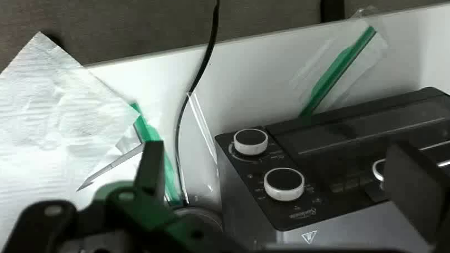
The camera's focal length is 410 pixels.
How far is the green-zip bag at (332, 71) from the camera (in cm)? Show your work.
Actual size ≈ 14.3 cm
Endpoints: (305, 102), (372, 27)
Size in pixels = √((372 - 305)² + (102 - 27)²) = 101 px
Depth = focal length × actual size / size in pixels = 410 × 14.3 / 101 = 58.0 cm
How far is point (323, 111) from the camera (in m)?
0.61
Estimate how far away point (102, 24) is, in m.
1.23
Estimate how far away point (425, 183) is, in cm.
13.1
